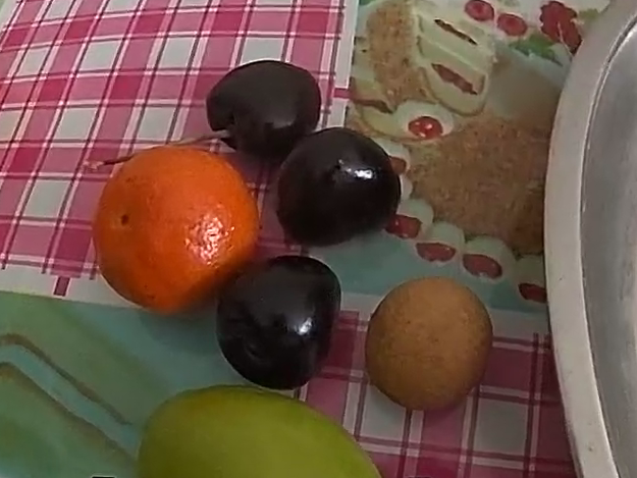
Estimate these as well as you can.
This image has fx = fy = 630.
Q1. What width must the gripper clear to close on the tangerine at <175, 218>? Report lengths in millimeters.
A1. 36 mm.

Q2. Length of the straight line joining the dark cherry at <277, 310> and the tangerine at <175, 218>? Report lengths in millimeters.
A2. 27 mm.

